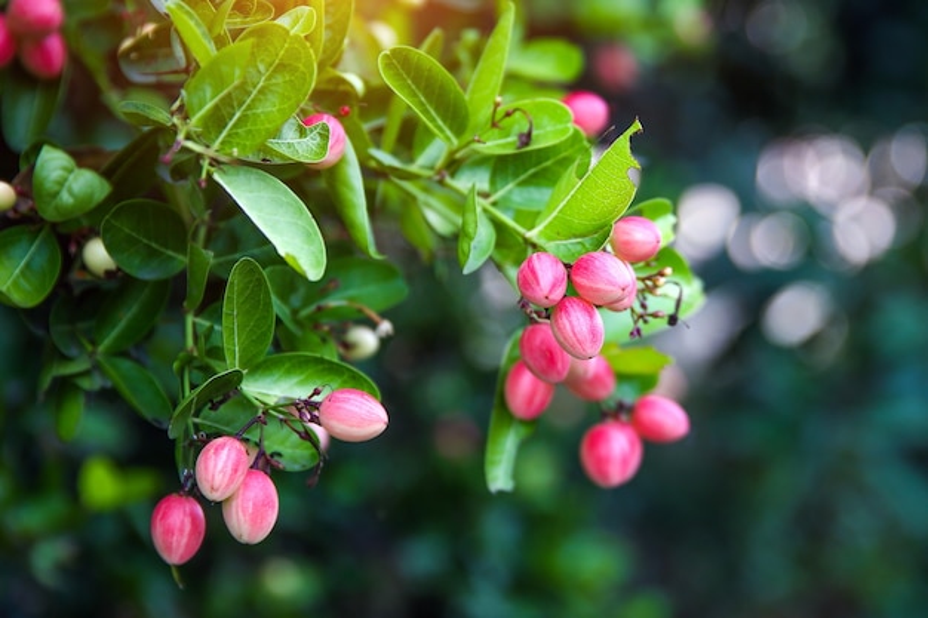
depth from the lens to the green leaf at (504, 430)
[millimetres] roughly 420 mm
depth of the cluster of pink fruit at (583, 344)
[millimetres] roughly 358 mm
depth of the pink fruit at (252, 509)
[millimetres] roughly 357 mm
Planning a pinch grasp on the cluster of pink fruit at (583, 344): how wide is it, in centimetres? roughly 4.5 cm
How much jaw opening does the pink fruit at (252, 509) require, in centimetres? roughly 1.4 cm
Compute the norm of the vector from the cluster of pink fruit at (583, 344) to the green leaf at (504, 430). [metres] roughly 0.071 m
